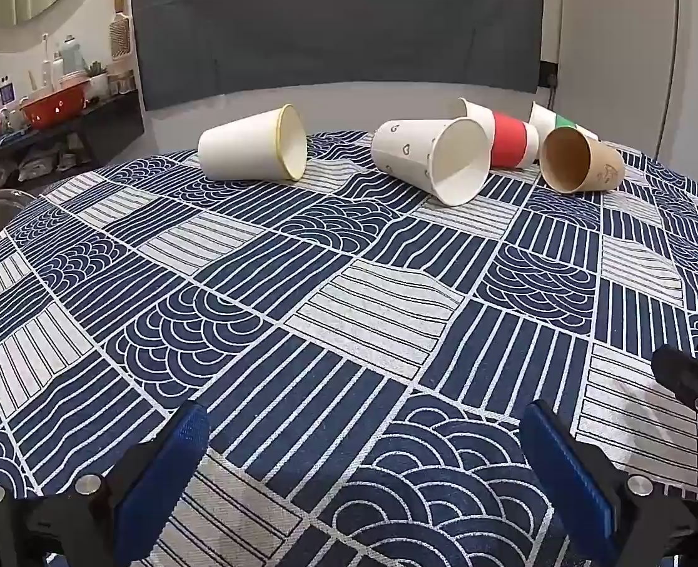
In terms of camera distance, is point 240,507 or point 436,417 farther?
point 436,417

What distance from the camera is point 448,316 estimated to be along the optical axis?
7.76 inches

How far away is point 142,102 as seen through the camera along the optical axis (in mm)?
885

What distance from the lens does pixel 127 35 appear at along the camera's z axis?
29.60 inches

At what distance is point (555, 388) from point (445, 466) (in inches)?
2.66

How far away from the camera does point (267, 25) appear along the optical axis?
0.81 meters

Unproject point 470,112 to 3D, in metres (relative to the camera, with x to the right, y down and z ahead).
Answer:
(0.120, -0.171, 0.344)

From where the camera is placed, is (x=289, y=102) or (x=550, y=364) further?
(x=289, y=102)

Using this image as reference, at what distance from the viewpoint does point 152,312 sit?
20.2cm

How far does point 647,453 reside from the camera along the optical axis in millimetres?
119

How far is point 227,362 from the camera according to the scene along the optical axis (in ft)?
0.57

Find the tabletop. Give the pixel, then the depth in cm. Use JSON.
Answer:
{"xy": [364, 327], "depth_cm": 19.2}

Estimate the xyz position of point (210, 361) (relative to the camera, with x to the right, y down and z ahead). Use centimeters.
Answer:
(-6.7, 3.7, 17.4)

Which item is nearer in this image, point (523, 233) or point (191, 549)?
point (191, 549)

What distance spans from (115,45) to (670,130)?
4.610 feet

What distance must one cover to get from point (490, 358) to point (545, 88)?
1.20 metres

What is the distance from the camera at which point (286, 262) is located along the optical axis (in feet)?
0.79

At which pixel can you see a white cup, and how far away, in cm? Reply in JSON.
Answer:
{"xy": [251, 145], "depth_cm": 31.4}

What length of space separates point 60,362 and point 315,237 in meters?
0.18
